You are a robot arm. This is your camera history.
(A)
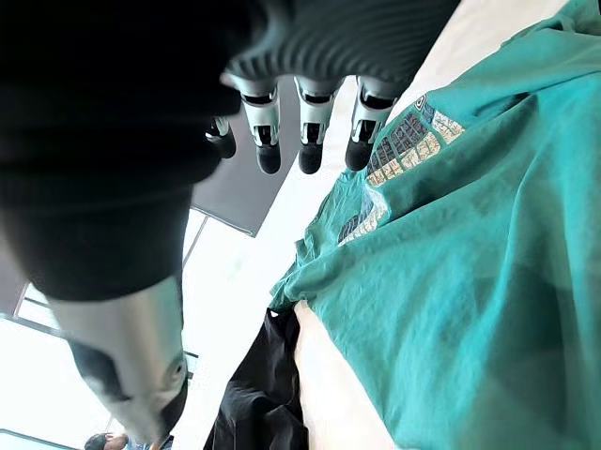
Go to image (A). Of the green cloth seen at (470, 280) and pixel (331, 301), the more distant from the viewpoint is pixel (331, 301).
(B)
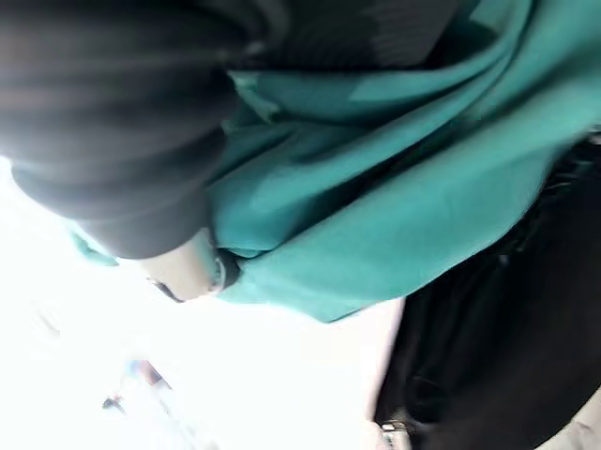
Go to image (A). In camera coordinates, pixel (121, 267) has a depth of 2.1 inches.
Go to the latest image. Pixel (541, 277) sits 6.0 inches from the camera.
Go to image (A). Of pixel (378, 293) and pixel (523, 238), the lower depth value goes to pixel (523, 238).
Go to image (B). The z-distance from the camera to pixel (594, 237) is 6.4 inches.
